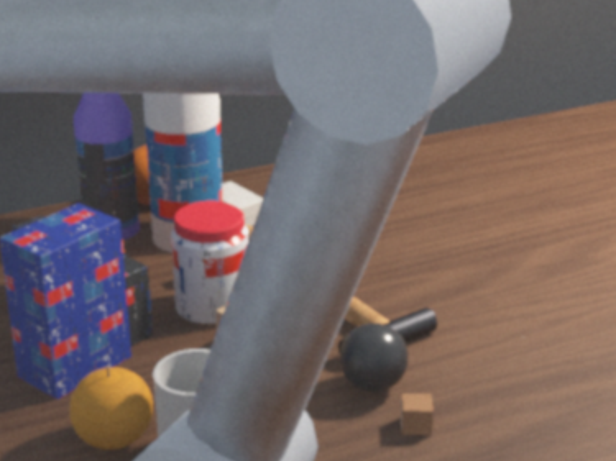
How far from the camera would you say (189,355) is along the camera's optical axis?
102.0 centimetres

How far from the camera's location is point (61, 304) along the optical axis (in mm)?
1068

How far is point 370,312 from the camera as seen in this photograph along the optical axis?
119.8cm

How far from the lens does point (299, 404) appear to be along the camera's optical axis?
70.9 centimetres

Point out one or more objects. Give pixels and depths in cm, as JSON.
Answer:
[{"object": "cube", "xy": [416, 414], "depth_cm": 104.1}, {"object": "ball", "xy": [373, 356], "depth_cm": 107.4}]

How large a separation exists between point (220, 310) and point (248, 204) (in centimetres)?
29.8

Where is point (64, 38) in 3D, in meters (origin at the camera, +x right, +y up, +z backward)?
(-0.136, 0.107, -0.631)

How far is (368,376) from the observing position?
1.078 metres

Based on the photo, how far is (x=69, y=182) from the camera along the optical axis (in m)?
1.652

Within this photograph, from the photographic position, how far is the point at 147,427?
1.027m

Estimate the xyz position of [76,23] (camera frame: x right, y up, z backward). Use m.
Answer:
(-0.128, 0.114, -0.625)

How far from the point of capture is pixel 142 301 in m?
1.176
